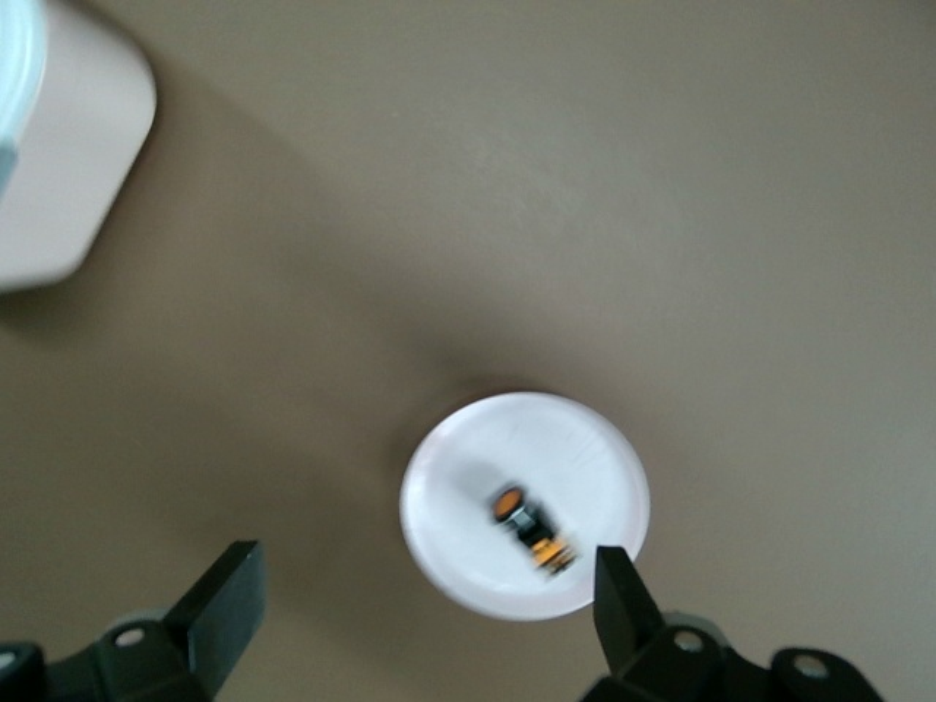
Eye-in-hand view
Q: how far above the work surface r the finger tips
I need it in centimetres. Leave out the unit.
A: 27.6
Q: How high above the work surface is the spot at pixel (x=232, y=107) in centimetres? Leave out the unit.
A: 0.0
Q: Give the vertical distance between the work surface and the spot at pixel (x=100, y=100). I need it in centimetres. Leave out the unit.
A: 8.4
